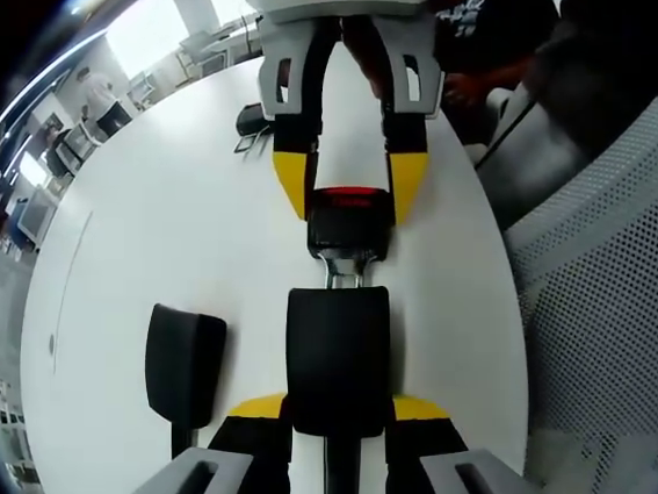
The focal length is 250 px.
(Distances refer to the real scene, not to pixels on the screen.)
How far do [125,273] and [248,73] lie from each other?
0.425 m

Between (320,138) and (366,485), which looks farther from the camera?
(320,138)

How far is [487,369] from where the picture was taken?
0.108 metres

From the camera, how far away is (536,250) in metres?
0.127

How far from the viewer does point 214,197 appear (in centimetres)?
20.7

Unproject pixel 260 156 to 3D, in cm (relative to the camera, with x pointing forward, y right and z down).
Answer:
(22.3, -6.6, -9.0)

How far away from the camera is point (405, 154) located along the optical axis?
121 mm

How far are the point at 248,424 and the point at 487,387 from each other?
0.421 feet

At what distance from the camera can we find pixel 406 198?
0.136 m

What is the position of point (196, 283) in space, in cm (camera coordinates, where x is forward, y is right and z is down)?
(16.6, -10.1, 2.5)

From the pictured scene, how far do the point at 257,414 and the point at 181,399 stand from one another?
0.219 feet

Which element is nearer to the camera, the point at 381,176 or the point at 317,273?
the point at 317,273

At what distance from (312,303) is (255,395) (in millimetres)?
72

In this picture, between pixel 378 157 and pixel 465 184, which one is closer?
pixel 465 184

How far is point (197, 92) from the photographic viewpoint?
408mm

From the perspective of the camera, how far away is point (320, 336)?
10.5 centimetres

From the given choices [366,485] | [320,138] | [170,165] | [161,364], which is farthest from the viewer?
[170,165]

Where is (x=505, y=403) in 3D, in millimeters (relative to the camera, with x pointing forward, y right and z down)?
(95, 105, 89)

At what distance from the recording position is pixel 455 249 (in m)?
0.147

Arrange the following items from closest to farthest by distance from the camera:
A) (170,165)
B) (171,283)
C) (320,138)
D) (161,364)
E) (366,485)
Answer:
(366,485) → (161,364) → (171,283) → (320,138) → (170,165)

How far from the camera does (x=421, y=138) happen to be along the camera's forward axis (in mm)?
117

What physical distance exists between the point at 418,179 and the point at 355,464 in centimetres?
16.0

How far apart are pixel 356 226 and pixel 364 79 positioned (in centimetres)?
26.8
